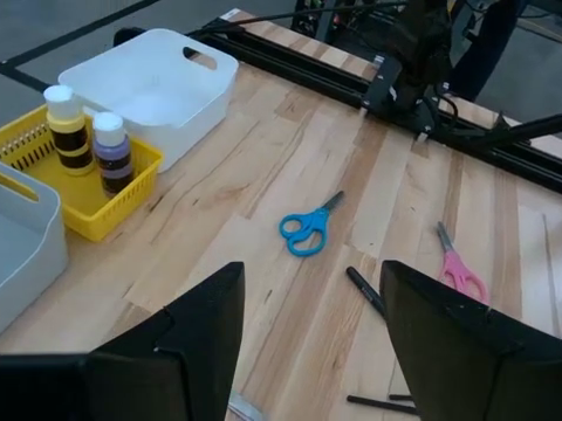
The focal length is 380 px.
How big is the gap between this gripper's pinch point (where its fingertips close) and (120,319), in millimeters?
287

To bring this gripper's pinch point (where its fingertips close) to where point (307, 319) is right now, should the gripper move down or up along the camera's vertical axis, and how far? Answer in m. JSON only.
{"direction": "down", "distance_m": 0.088}

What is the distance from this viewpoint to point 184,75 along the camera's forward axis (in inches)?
22.22

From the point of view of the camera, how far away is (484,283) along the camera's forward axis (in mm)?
449

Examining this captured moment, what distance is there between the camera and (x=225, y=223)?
0.433 meters

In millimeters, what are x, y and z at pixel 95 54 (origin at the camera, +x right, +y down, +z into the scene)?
(-1034, -870, 2115)

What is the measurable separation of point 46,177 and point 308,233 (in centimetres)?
30.0

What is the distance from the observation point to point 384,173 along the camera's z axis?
0.549m

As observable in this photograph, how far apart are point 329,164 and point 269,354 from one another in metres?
0.288

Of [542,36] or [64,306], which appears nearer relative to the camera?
[64,306]

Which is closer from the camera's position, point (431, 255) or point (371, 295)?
point (371, 295)

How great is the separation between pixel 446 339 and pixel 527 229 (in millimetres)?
559

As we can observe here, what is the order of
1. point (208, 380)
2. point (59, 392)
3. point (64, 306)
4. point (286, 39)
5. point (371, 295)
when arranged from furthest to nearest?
point (286, 39), point (371, 295), point (64, 306), point (208, 380), point (59, 392)

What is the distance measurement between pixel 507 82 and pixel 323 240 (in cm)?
313.3

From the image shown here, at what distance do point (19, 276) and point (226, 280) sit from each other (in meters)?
0.283

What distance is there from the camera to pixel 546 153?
2.088 feet

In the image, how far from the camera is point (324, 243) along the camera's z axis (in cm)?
43.9

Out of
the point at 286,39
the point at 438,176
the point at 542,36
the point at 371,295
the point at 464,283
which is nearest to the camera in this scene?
the point at 371,295

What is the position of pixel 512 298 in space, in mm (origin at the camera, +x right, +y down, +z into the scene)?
(275, 105, 443)

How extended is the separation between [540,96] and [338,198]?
312.5 cm

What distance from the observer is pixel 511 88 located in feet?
9.272

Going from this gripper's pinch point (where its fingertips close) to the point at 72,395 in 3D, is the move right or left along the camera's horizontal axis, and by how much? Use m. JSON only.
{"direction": "left", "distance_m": 0.031}

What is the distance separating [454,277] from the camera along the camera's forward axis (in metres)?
0.442

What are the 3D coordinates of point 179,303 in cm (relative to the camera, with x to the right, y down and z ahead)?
(-2.1, 1.9, 7.7)

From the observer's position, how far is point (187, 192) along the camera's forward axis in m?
0.454

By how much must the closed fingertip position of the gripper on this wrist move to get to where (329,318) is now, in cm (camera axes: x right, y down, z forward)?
(3.8, 8.9, 27.1)

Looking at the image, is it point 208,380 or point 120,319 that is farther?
point 120,319
